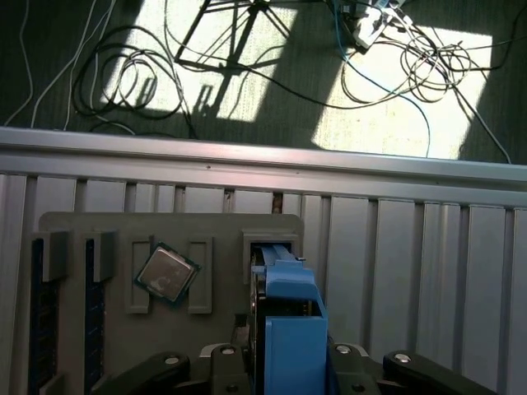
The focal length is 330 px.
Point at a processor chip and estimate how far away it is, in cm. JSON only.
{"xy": [166, 274], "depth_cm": 24.3}
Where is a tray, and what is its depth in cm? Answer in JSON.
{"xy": [108, 226], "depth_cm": 24.9}
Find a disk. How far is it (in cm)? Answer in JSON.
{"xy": [288, 322], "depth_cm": 10.7}
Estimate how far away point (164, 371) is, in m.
0.097
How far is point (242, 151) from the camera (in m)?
0.268
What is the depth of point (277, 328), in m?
0.107
